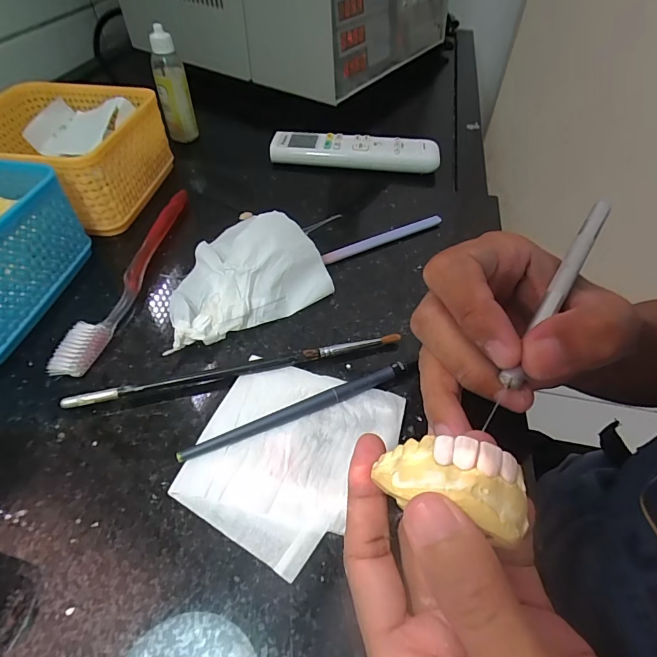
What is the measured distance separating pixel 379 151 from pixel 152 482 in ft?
1.221

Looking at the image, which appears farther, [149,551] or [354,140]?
[354,140]

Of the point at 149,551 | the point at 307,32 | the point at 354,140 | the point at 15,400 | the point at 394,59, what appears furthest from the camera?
the point at 307,32

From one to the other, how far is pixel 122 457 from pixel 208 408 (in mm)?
47

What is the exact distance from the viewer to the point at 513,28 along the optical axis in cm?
85.8

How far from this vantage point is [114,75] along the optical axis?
2.140ft

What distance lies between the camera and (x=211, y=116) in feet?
1.853

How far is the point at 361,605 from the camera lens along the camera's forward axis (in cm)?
13.7

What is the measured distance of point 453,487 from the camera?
123mm

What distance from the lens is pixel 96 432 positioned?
210mm

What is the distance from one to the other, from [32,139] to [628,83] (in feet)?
4.282

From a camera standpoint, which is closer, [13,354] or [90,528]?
[90,528]

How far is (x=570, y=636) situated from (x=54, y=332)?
301mm

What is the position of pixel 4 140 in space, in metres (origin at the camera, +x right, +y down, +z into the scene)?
(-0.276, -0.160, 0.342)

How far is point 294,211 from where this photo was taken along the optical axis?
342mm

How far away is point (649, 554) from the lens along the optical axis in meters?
0.236

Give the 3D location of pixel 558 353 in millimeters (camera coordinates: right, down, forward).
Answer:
(79, 9, 138)

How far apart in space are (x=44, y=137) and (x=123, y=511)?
326mm

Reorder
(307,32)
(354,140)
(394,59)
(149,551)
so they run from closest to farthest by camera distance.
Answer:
(149,551) → (354,140) → (394,59) → (307,32)

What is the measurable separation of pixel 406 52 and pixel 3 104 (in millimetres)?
495

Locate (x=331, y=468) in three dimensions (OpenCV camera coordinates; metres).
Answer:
(0.001, 0.069, 0.197)

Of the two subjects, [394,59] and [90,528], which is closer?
[90,528]

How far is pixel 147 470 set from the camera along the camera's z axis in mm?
198
